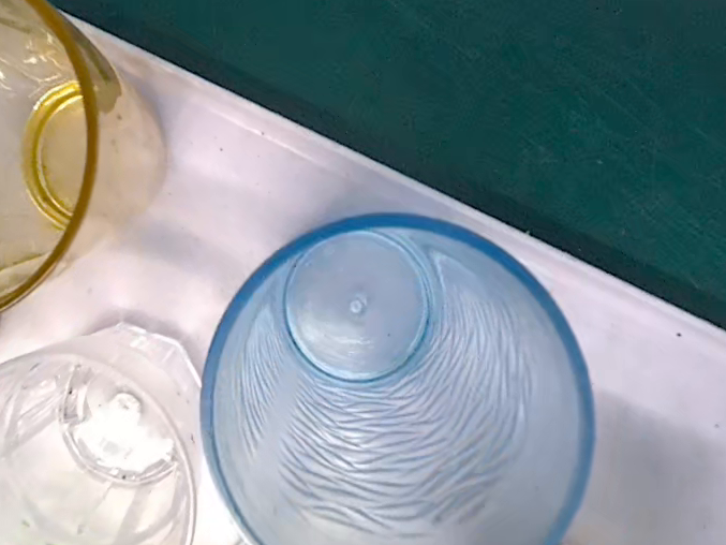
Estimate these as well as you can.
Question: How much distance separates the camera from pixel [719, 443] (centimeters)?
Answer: 31.6cm

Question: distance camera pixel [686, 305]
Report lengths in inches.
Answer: 12.3in

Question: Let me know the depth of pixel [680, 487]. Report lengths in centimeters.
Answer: 31.7cm

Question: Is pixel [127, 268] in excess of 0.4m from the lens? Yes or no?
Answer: no

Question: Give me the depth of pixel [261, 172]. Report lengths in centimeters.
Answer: 29.1cm

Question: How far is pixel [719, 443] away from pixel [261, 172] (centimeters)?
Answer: 20.1cm

